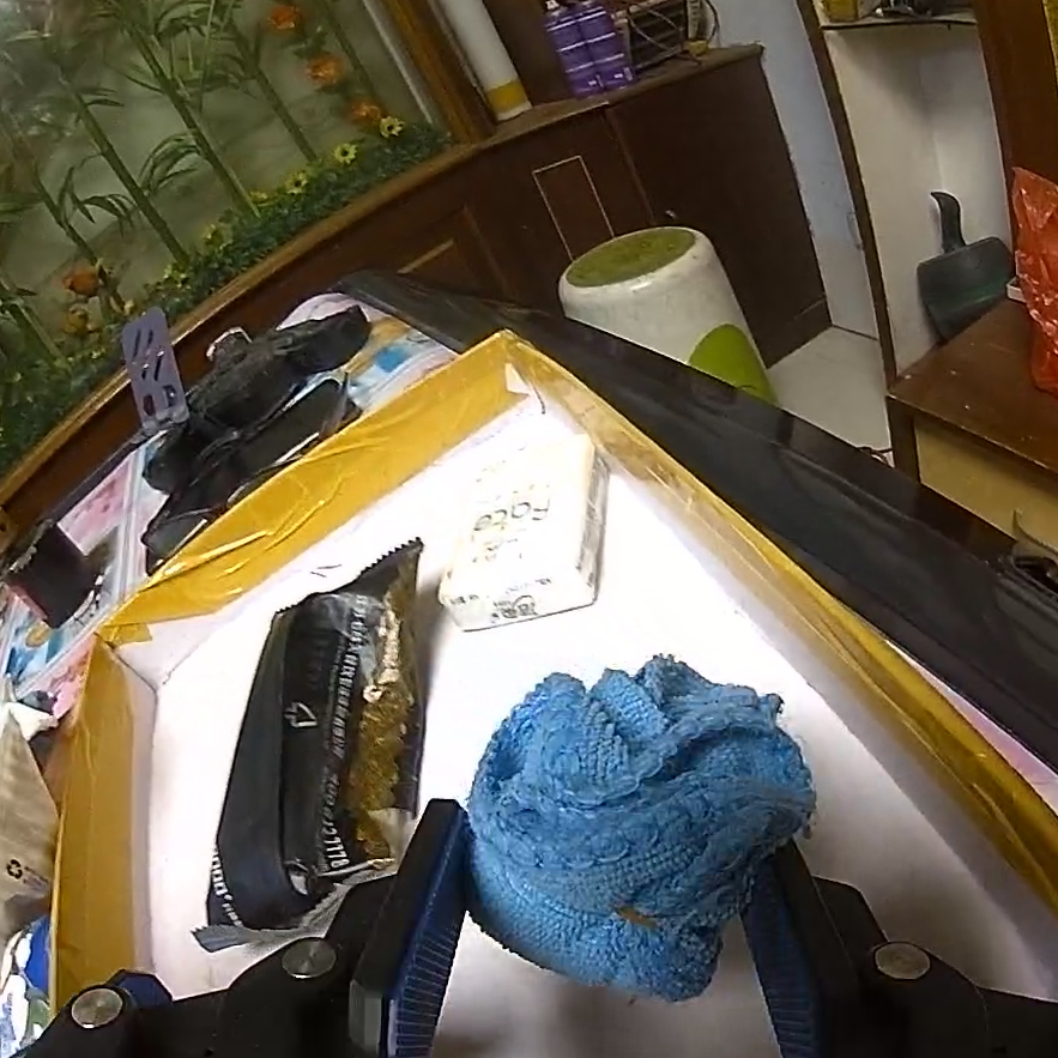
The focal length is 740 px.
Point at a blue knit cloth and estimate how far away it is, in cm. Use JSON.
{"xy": [629, 806], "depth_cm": 10.3}
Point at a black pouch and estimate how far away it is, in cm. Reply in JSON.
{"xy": [322, 785], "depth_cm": 18.3}
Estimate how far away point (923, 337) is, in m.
1.235
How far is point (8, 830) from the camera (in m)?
0.178
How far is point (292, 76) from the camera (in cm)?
102.8
